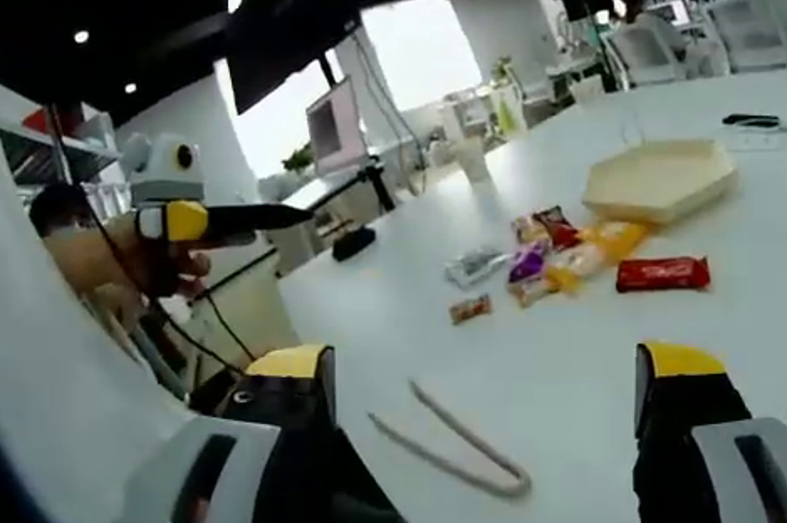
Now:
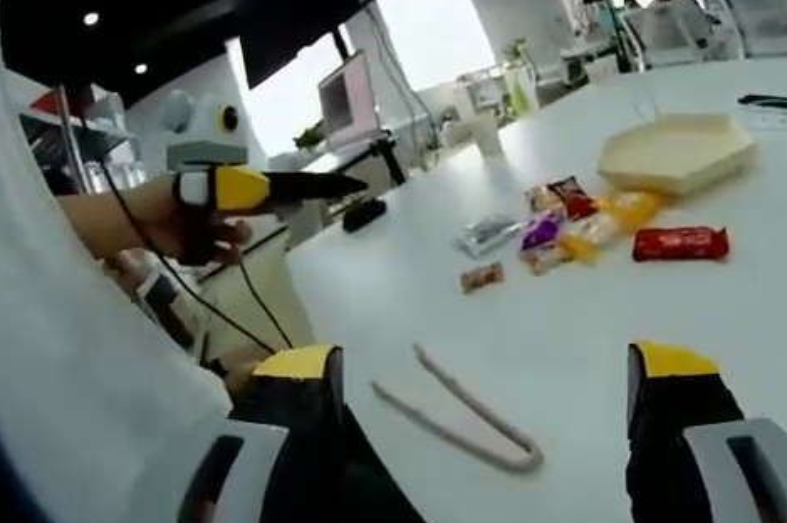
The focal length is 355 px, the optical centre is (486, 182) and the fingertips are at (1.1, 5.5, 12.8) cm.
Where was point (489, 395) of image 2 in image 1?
[482, 427]
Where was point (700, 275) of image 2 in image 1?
[683, 304]
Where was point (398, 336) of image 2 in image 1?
[393, 368]
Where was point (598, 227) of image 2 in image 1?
[583, 258]
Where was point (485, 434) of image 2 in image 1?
[479, 463]
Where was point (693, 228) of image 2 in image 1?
[675, 259]
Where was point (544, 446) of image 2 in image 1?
[532, 473]
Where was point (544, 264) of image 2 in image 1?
[530, 296]
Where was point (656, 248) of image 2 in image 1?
[639, 279]
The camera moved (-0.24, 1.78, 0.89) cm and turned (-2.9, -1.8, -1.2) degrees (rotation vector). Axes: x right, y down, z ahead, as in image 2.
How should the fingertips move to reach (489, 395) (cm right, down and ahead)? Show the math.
Match in image 1: (482, 427)
Lens distortion: too large to triangulate
Depth by eye ≈ 20.7 cm
Right of the camera ≈ 0.1 cm
Down from the camera ≈ 14.3 cm
Offset = (right, down, depth) − fingertips = (0.1, 14.3, 20.7) − (1.1, 5.5, 12.8) = (-1.0, 8.8, 7.9) cm
Between the fingers? no
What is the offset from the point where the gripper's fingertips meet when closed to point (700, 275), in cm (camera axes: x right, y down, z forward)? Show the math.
Match in image 1: (683, 304)
Lens distortion: too large to triangulate
Depth by eye ≈ 23.0 cm
Right of the camera ≈ 16.4 cm
Down from the camera ≈ 7.2 cm
Offset = (right, down, depth) − fingertips = (16.4, 7.2, 23.0) − (1.1, 5.5, 12.8) = (15.3, 1.7, 10.2) cm
Between the fingers? no
